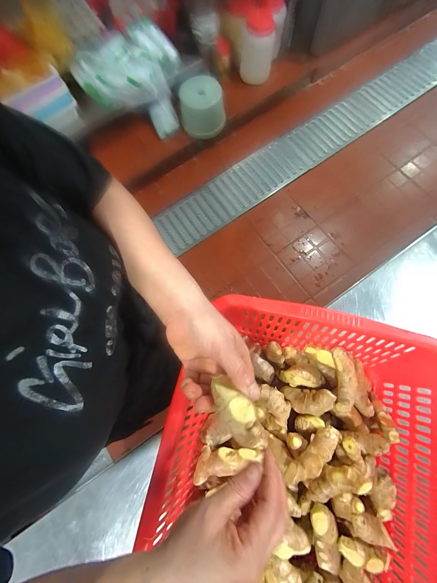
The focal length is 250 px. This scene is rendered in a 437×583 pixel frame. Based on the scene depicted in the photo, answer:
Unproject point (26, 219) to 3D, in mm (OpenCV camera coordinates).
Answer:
(-148, -56, 191)

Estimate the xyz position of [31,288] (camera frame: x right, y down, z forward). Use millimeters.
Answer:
(-144, -3, 192)

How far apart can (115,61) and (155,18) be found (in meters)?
0.475

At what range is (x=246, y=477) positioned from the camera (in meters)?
0.219

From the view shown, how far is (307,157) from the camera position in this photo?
154.4cm

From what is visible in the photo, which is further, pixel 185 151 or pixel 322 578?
pixel 185 151

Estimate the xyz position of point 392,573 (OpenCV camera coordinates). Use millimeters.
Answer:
(216, 349, 309)

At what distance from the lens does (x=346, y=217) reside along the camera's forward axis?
142.3 centimetres

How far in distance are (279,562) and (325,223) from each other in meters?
1.437

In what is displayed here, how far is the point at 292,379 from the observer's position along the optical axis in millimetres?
365

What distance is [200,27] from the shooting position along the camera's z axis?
1.371 m

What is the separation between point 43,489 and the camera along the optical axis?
198mm

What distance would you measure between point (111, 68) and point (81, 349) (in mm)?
1594

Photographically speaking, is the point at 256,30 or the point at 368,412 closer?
the point at 368,412

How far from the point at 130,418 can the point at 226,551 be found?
26.0 centimetres

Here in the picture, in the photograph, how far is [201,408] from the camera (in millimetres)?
228

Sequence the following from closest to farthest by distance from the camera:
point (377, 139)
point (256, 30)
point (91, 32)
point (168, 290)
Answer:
point (168, 290), point (91, 32), point (256, 30), point (377, 139)

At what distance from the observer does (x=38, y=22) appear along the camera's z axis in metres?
1.060

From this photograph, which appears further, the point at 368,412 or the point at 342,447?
the point at 368,412

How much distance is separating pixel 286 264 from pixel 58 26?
150.6 cm

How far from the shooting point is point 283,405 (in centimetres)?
36.6

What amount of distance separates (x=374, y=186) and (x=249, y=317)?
1.589 metres

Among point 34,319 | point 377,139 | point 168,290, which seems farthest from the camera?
point 377,139
